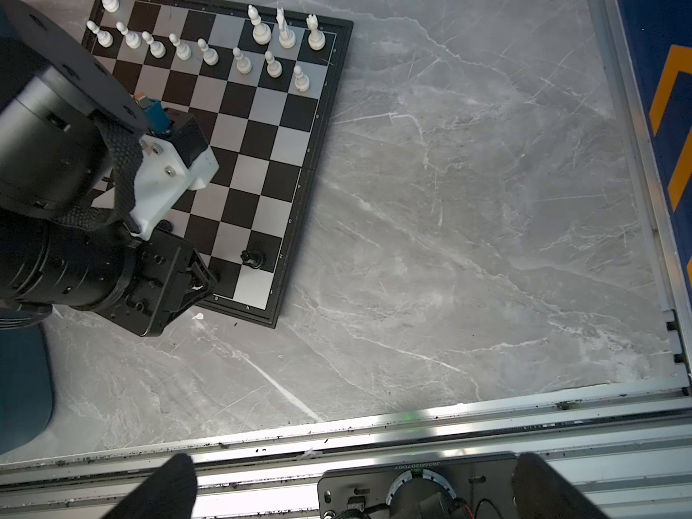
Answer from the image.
Which side of centre, left or right, is the only one the pawn at (209, 55) is present in?
=> left
With the gripper at the image centre, which of its sides is more likely to bump the pawn at (209, 55), right or left?
=> left
